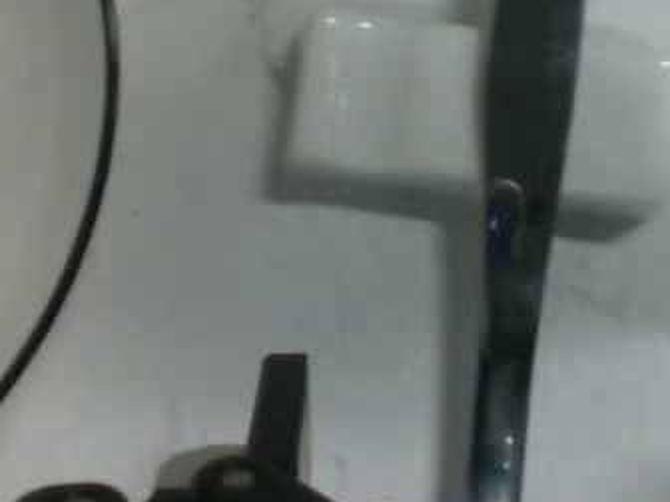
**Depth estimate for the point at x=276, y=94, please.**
23.4 cm

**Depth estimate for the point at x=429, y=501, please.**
22.8 cm

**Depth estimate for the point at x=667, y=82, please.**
22.4 cm

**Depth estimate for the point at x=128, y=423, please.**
22.9 cm

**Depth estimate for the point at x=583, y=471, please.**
22.9 cm

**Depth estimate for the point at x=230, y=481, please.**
12.8 cm

